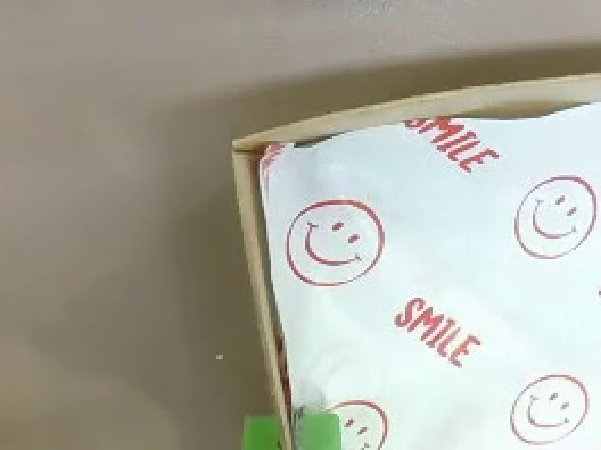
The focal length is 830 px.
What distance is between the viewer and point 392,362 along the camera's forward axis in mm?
157

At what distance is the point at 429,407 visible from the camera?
0.16 metres

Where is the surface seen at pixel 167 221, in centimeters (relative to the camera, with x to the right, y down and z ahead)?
(-2.5, -0.1, 15.2)

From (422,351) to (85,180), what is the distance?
0.07 m

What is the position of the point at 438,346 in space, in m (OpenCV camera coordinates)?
(0.027, 0.024, 0.157)

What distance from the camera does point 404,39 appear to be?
146 millimetres

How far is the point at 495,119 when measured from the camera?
0.14 meters

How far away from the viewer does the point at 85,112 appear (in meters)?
0.14

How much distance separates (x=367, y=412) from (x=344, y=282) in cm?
2.8

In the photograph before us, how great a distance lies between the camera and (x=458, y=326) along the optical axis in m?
0.16

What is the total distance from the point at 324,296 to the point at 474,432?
0.150ft

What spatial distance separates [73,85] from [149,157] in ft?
0.06

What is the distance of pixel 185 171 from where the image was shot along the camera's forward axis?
0.491 feet

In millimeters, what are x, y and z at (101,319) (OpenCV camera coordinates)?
(-39, 18, 157)

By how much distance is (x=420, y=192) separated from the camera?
147mm

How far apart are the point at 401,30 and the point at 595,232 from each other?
0.179 feet

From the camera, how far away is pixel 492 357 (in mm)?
160

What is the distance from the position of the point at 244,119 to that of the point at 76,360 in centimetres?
5.9
